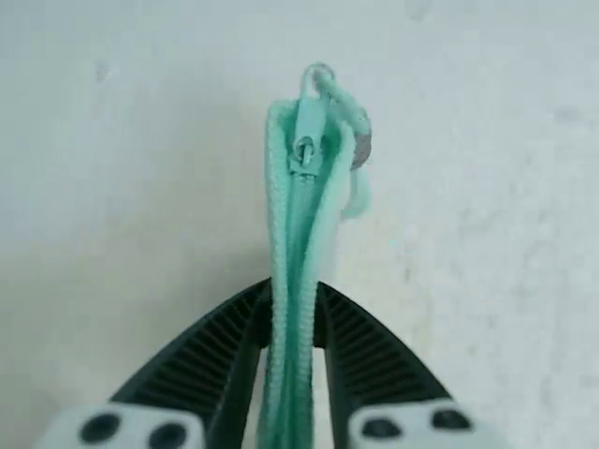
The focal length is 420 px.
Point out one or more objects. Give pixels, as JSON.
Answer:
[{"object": "small metal slider", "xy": [304, 150]}]

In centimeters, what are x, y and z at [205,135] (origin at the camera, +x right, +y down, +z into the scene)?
(-8.6, -7.5, 35.3)

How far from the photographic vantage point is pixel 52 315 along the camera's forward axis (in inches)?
13.58

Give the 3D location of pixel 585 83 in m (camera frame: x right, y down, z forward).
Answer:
(0.206, -0.105, 0.314)

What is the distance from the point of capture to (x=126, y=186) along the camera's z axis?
1.167ft

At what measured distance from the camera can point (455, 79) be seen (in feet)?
1.078

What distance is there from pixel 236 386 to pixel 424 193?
0.827 ft

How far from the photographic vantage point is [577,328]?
0.289 metres

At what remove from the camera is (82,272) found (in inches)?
13.69

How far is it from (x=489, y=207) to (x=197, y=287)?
229 millimetres

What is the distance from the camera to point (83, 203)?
35.9 centimetres

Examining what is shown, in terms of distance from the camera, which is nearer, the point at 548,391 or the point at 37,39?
the point at 548,391

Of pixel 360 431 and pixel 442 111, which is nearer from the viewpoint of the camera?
pixel 360 431

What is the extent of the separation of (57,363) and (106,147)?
0.595 feet

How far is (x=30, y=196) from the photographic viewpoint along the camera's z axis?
1.209 feet

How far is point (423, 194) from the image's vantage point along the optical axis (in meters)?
0.319

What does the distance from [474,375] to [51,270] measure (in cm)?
34.1

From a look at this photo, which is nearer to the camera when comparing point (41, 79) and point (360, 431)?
point (360, 431)
